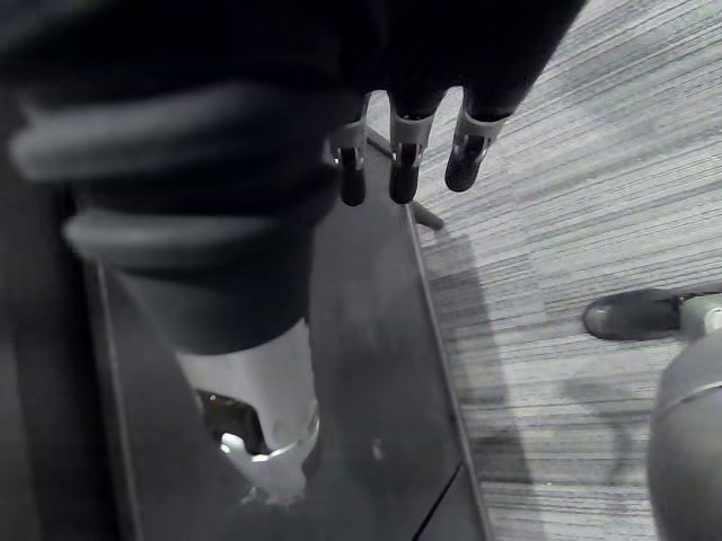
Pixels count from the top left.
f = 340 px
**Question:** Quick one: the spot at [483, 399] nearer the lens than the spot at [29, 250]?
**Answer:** Nope.

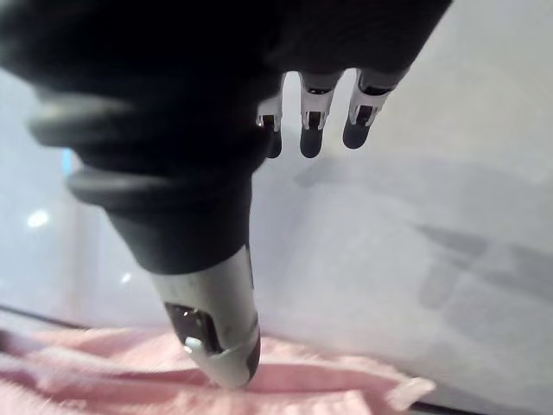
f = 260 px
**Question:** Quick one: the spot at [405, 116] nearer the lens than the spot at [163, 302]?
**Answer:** Nope.

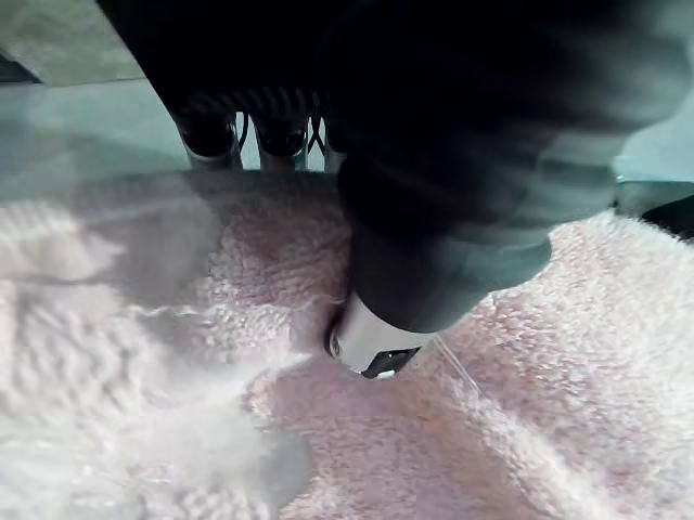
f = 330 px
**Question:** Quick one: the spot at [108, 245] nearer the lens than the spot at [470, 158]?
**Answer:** Nope.

